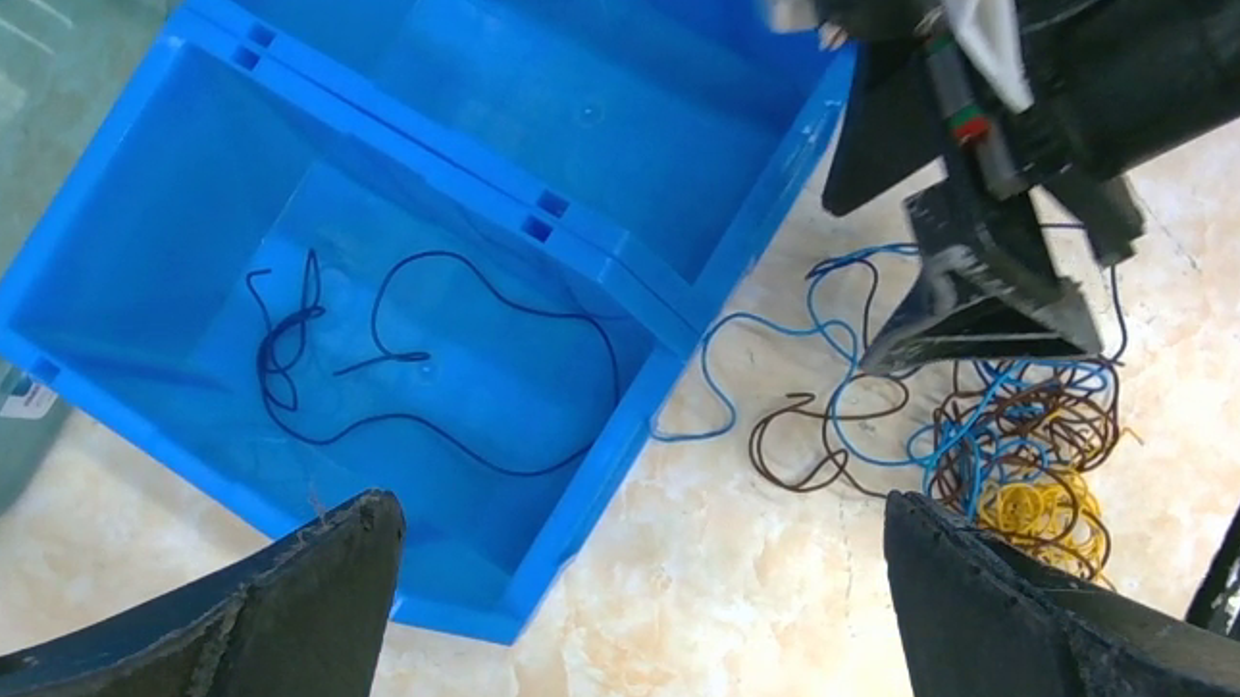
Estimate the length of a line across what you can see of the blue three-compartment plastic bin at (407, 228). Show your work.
True size: about 24.1 cm
Opposite edges: (168, 24), (688, 359)
Apparent size = sqrt((688 - 168)^2 + (359 - 24)^2) = 619 px
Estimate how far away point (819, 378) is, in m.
0.40
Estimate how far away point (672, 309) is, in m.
0.33
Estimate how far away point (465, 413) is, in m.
0.41
